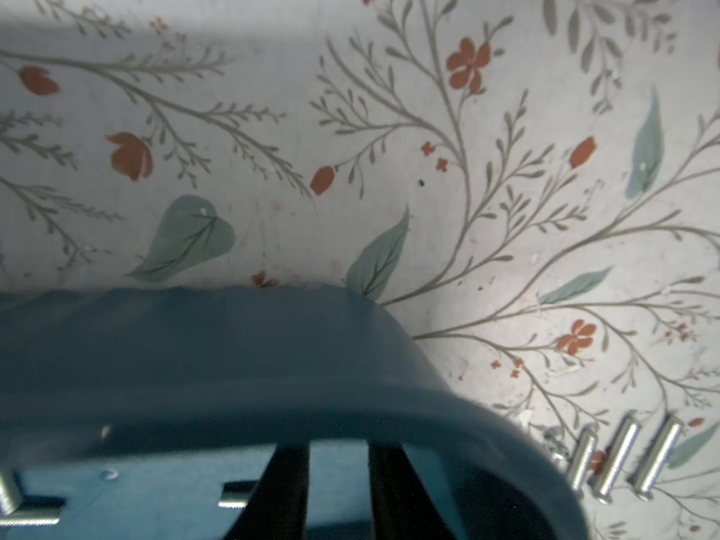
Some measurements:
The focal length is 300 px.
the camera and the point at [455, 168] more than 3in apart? yes
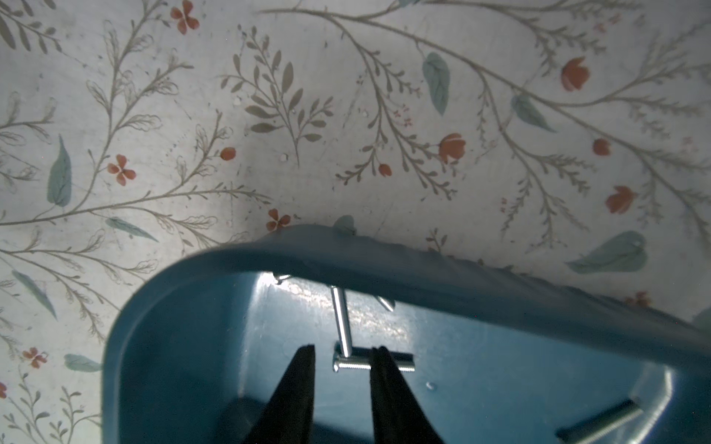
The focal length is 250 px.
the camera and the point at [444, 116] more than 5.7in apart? no
